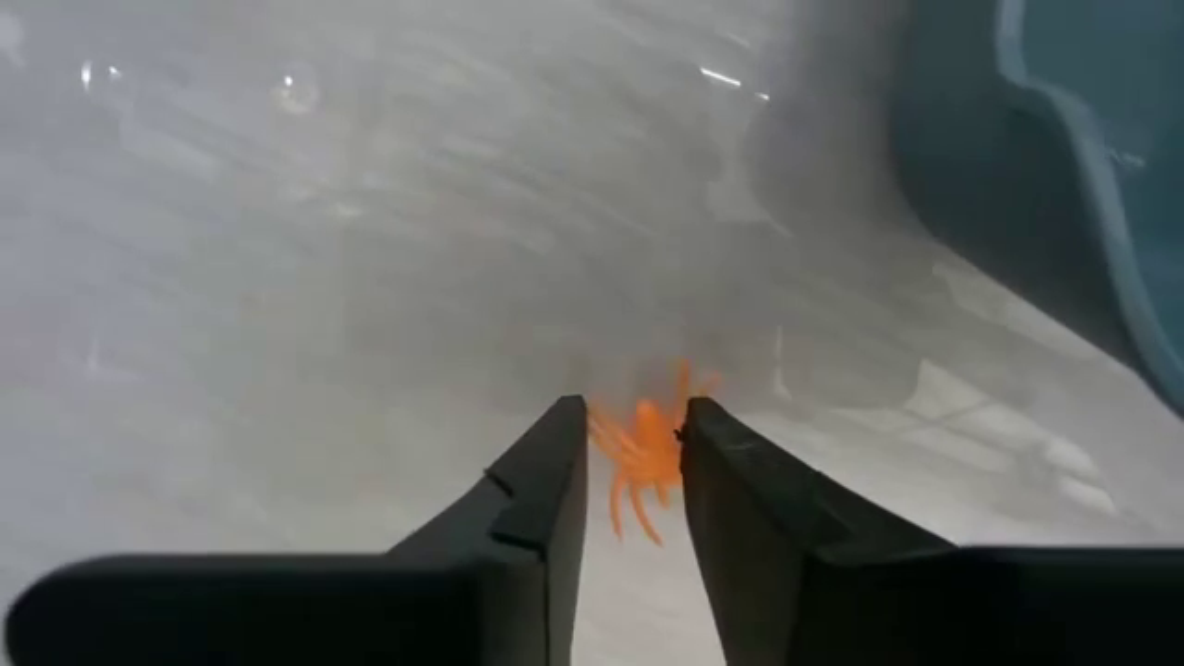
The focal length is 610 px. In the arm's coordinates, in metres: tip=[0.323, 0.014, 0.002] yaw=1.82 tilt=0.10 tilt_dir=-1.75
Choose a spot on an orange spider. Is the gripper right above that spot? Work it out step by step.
Orange spider: pixel (642, 452)
Going straight down, the gripper lands at: (646, 409)
Error right in the picture ≈ -0.001 m
Error up in the picture ≈ -0.010 m
Picture right, in the arm's axes = (cos(yaw), sin(yaw)) = (cos(1.82), sin(1.82)) = (-0.247, 0.969)
Picture up, in the arm's axes = (-sin(yaw), cos(yaw)) = (-0.969, -0.247)
Move = error right × picture right + error up × picture up = -0.001 × (-0.247, 0.969) + (-0.010) × (-0.969, -0.247) = (0.010, 0.002) m
Goal = tip + move = (0.323, 0.014) + (0.010, 0.002) = (0.333, 0.016) m
Distance to move = √(0.010² + 0.002²) = 0.010 m
Lined up (within 0.02 m)? 0.010 < 0.02, so yes
